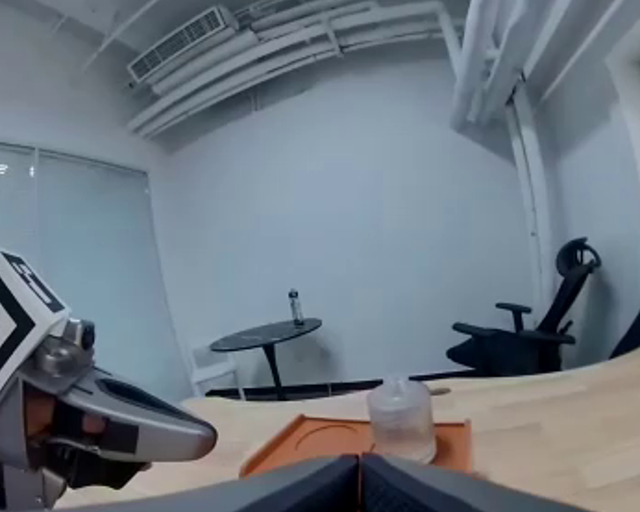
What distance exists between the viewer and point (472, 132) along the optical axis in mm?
1928

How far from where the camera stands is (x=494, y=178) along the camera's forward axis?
6.086 ft

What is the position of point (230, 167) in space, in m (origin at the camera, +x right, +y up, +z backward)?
(-0.822, 0.825, -2.580)

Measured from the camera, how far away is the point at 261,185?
96.95 inches

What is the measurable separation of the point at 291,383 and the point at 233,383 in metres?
0.58

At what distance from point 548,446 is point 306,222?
217.6 centimetres

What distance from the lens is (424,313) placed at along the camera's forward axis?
1986 mm

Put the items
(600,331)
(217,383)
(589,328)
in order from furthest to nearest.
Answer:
(217,383) → (589,328) → (600,331)

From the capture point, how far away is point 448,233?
6.403 feet

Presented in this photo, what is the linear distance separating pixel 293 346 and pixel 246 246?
3.153 ft

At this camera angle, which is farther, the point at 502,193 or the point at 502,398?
the point at 502,193

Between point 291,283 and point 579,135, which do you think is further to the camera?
point 291,283

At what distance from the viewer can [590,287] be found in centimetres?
110.6

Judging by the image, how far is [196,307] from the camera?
2.64m

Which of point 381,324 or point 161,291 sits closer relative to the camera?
point 381,324

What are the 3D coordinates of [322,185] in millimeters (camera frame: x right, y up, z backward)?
(17, 567, -2285)

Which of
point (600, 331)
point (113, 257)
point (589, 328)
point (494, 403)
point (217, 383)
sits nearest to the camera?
point (494, 403)

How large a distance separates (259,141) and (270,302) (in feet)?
4.67

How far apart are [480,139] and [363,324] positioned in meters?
1.70

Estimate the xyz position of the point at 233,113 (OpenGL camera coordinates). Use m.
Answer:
(-0.828, 1.373, -2.625)

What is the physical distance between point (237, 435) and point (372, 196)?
1940 millimetres

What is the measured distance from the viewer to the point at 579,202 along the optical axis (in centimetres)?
118.6

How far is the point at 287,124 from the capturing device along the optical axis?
7.945 ft
